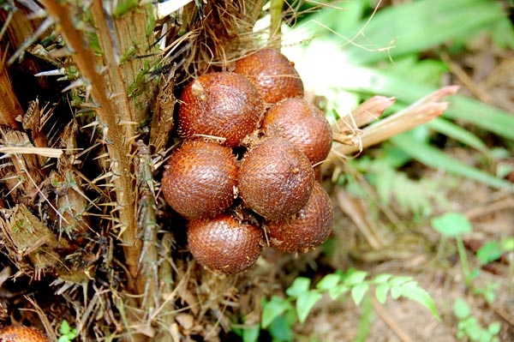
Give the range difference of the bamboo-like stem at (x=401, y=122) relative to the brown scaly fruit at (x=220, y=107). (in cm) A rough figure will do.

Estimated 10cm.

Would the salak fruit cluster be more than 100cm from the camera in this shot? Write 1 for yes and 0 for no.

0

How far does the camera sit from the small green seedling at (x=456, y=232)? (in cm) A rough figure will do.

About 72cm.

